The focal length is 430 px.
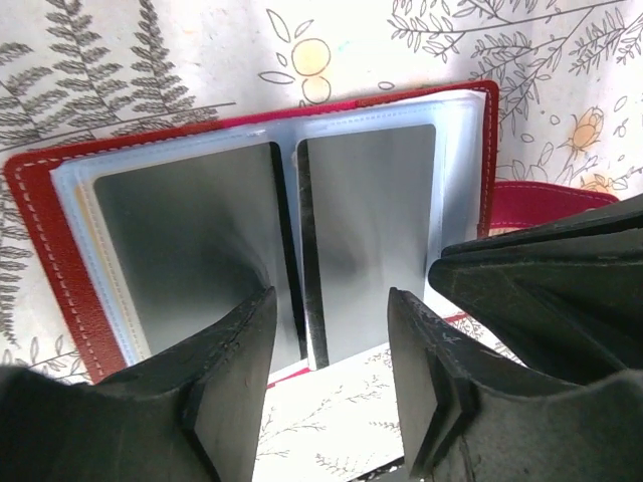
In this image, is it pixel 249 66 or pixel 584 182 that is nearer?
pixel 249 66

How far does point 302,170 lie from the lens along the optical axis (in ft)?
0.444

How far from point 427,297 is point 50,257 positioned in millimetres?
132

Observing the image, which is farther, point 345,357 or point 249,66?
point 345,357

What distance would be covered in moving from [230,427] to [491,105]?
14.0 cm

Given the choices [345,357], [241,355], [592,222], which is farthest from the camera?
[345,357]

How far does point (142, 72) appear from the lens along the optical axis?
121 mm

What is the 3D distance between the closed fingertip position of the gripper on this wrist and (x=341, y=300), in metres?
0.011

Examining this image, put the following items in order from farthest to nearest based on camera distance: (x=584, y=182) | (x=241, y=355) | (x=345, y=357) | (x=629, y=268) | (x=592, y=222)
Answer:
(x=584, y=182)
(x=345, y=357)
(x=592, y=222)
(x=629, y=268)
(x=241, y=355)

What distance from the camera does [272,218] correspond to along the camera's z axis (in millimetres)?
139

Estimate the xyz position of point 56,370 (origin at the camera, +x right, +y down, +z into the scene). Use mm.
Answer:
(-86, 42, 143)

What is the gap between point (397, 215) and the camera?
0.155m

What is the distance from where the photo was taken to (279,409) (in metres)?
0.183

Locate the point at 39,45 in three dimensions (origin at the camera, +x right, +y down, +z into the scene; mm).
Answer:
(-71, -49, 112)

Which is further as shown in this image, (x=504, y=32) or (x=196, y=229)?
(x=504, y=32)

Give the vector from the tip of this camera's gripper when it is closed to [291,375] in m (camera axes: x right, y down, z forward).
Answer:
(-0.016, 0.033, 0.022)

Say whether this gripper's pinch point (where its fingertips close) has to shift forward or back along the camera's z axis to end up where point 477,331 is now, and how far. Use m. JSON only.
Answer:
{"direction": "forward", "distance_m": 0.061}

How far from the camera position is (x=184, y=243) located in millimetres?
131

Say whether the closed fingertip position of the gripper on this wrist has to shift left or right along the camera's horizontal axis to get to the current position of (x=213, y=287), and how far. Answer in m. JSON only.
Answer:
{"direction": "left", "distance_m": 0.039}

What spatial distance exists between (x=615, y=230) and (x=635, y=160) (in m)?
0.103

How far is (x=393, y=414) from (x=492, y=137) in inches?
5.39

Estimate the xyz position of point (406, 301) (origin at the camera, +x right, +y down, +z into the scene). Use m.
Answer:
(0.025, 0.018, 0.123)

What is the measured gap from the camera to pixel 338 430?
200 millimetres

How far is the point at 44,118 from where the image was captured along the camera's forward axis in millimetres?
118

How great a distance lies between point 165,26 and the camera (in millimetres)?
119

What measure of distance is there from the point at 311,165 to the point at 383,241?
41 mm

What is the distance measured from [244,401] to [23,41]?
10.4 cm
